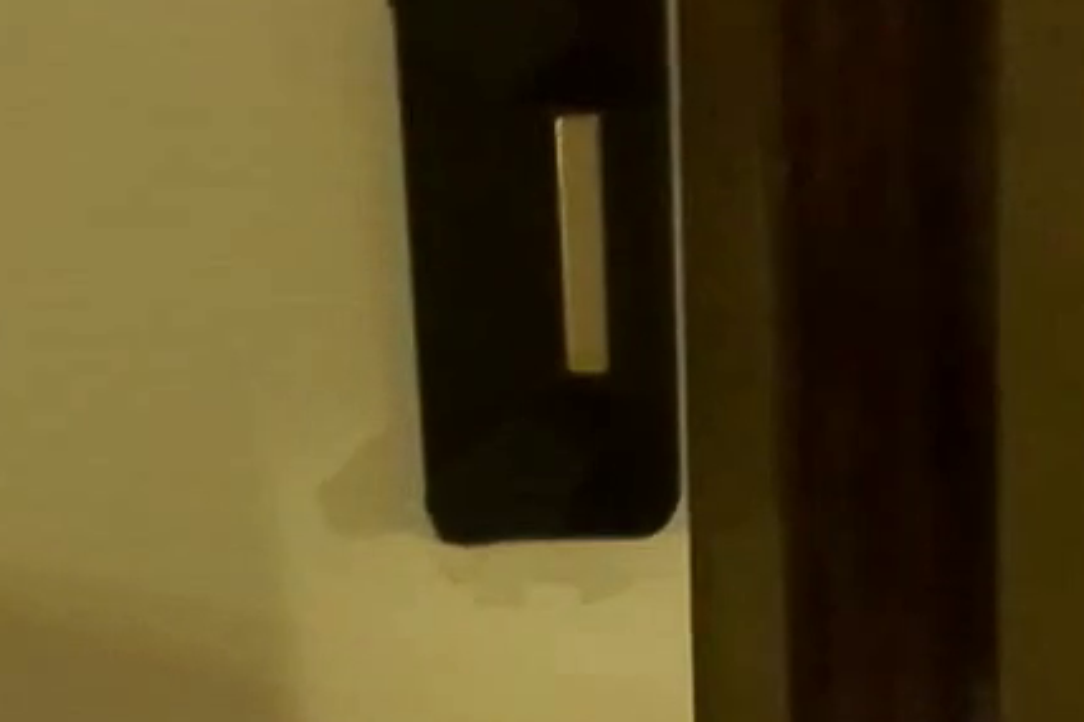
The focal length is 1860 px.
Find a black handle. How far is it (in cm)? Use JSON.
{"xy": [530, 13], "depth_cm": 40.4}
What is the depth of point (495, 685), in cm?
46.9
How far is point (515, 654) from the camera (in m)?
0.466
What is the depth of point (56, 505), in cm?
46.2
